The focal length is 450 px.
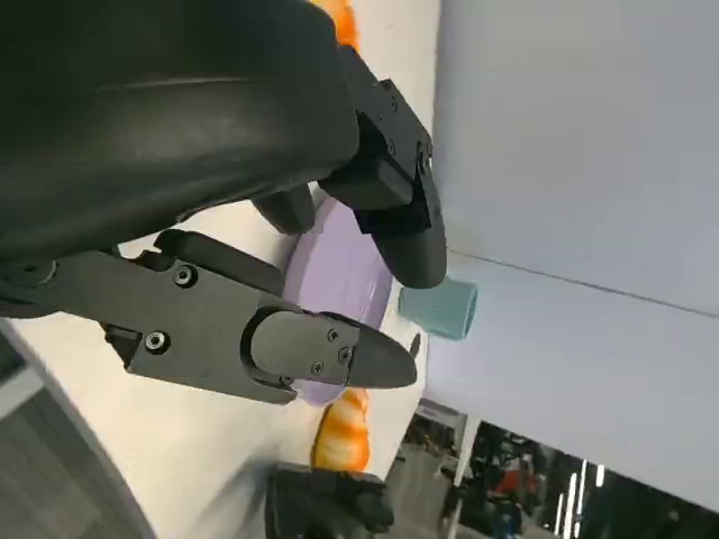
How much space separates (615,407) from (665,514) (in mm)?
3281

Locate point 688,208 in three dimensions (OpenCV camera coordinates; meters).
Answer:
(0.369, -0.072, 0.500)

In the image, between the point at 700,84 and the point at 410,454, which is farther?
the point at 410,454

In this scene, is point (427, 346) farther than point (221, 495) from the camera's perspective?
Yes

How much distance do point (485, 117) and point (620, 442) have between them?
0.571 m

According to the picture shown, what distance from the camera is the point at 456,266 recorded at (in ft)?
2.381

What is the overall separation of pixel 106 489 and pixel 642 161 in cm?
131.6

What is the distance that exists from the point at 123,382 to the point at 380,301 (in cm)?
29.7

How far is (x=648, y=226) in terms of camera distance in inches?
20.99

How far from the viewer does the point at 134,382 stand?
0.226 m

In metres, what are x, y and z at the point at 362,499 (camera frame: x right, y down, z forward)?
(-0.002, 0.172, 0.331)

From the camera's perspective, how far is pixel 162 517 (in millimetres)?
268

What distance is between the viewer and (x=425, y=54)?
0.531 metres

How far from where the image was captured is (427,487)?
3227mm

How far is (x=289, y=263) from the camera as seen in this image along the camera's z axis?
1.110 ft

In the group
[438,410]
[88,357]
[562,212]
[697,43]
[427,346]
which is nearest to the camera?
[88,357]

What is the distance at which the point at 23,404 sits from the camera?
2.838 feet

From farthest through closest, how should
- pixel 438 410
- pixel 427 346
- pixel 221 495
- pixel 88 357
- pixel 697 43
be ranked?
pixel 438 410 → pixel 427 346 → pixel 697 43 → pixel 221 495 → pixel 88 357

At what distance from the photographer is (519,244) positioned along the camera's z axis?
0.642m

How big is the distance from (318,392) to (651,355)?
48.8 cm

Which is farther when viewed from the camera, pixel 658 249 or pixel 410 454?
pixel 410 454

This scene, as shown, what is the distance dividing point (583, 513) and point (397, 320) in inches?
140.06

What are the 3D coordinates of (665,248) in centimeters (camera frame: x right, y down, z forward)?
(36.6, -2.8, 53.5)
